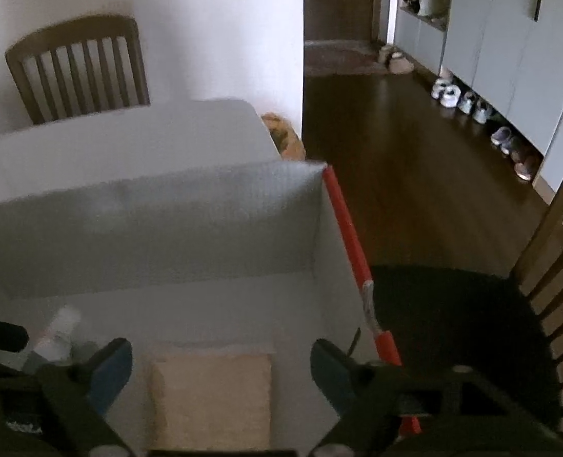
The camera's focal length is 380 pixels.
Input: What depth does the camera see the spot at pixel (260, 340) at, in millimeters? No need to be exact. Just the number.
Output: 270
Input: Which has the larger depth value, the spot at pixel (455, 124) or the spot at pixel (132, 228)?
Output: spot at pixel (455, 124)
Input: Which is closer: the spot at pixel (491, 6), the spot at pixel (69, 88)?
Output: spot at pixel (69, 88)
